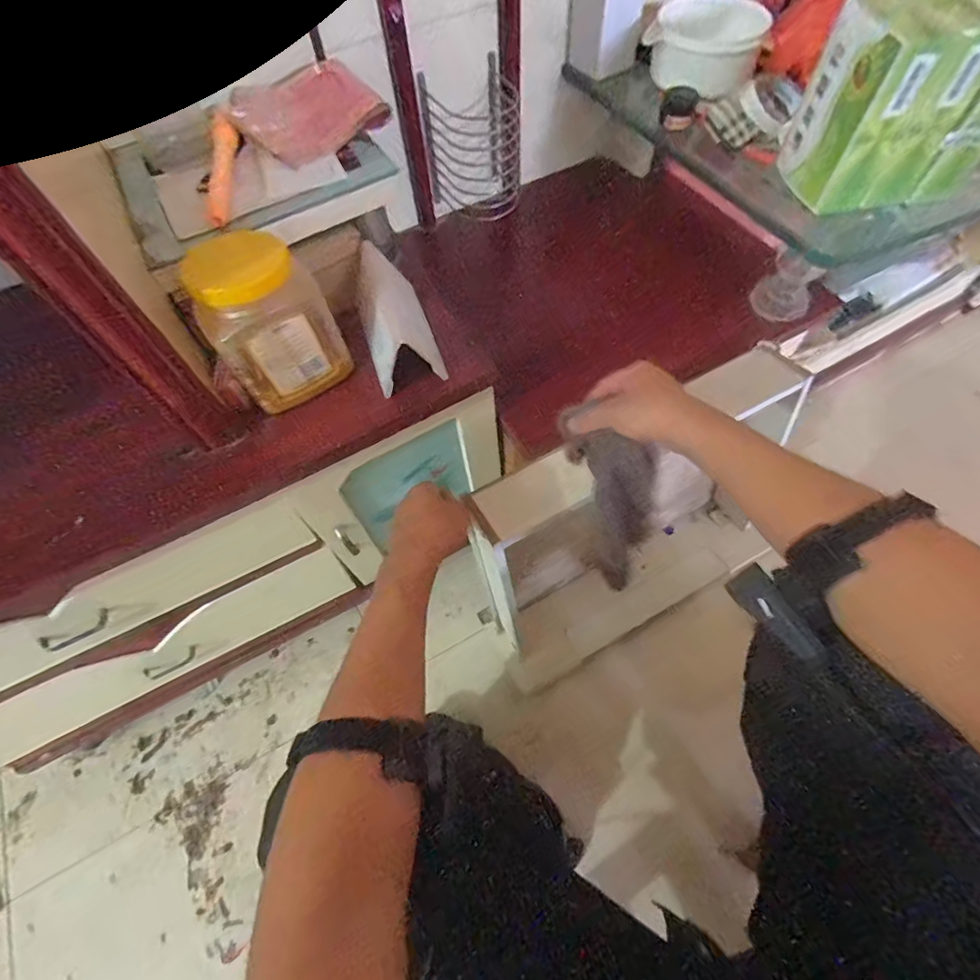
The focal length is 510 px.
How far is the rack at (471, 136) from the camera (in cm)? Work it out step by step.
Edges: (488, 55), (511, 210)
True span ≈ 23.5 cm
Apparent span = sqrt((511 - 488)^2 + (210 - 55)^2) = 157 px
Distance = focal length * true span / apparent span = 510 * 23.5 / 157 = 76.3 cm
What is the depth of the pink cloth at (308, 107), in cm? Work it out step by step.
Edges: (246, 138), (374, 89)
True span ≈ 15.1 cm
Apparent span = sqrt((374 - 246)^2 + (138 - 89)^2) = 137 px
Distance = focal length * true span / apparent span = 510 * 15.1 / 137 = 56.2 cm
